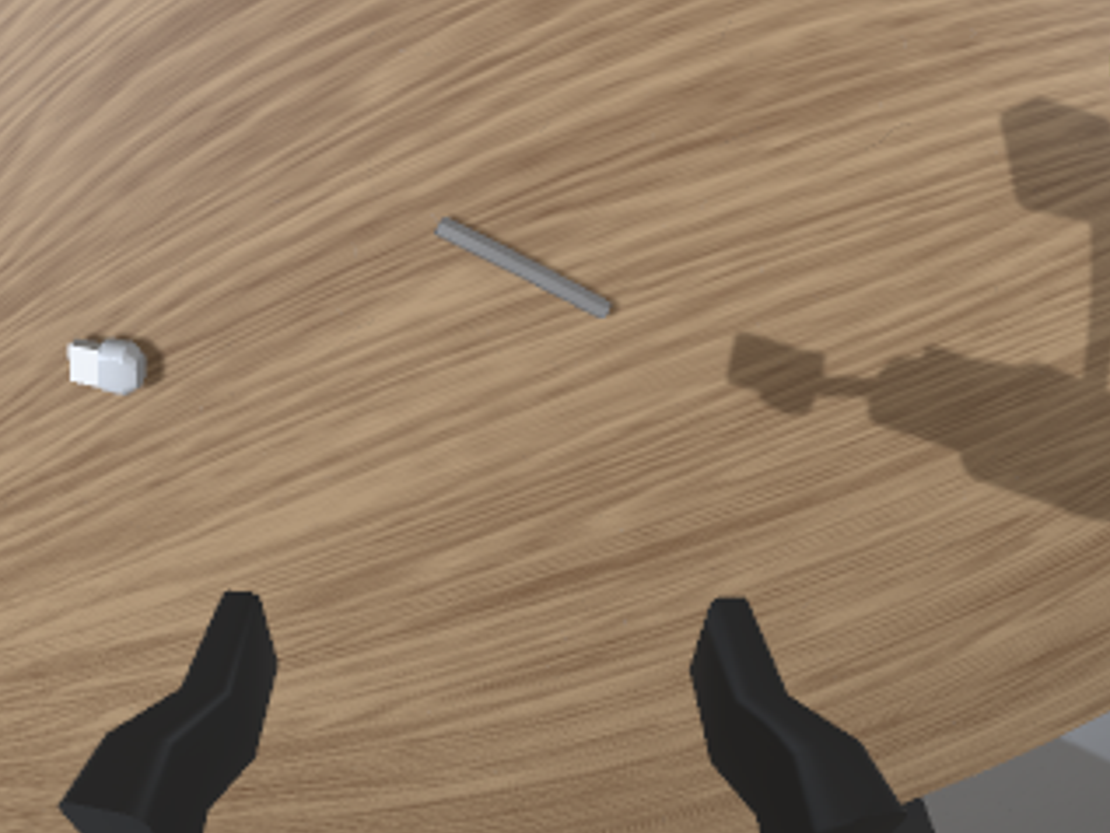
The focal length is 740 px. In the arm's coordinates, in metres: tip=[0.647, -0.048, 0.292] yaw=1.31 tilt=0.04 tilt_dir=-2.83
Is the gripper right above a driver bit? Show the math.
Driver bit: at (523, 267)
Spot straight below the gripper: (497, 281)
Offset right in the image ≈ 0.010 m
Offset up in the image ≈ 0.009 m
Image right, in the arm's axes = (cos(yaw), sin(yaw)) = (cos(1.31), sin(1.31)) = (0.258, 0.966)
Image up, in the arm's axes = (-sin(yaw), cos(yaw)) = (-0.966, 0.258)
Move = offset right × image right + offset up × image up = 0.010 × (0.258, 0.966) + 0.009 × (-0.966, 0.258) = (-0.006, 0.012) m
Target = tip + move = (0.647, -0.048) + (-0.006, 0.012) = (0.641, -0.036) m
Length of the move = √((-0.006)² + 0.012²) = 0.013 m
Lined up (within 0.02 m)? 0.013 < 0.02, so yes
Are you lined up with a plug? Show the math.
Plug: at (106, 365)
Spot straight below the gripper: (497, 281)
Offset right in the image ≈ -0.176 m
Offset up in the image ≈ -0.031 m
Image right, in the arm's axes = (cos(yaw), sin(yaw)) = (cos(1.31), sin(1.31)) = (0.258, 0.966)
Image up, in the arm's axes = (-sin(yaw), cos(yaw)) = (-0.966, 0.258)
Move = offset right × image right + offset up × image up = -0.176 × (0.258, 0.966) + (-0.031) × (-0.966, 0.258) = (-0.015, -0.178) m
Target = tip + move = (0.647, -0.048) + (-0.015, -0.178) = (0.632, -0.226) m
Length of the move = √((-0.015)² + (-0.178)²) = 0.179 m
Lined up (within 0.02 m)? 0.179 ≥ 0.02, so no
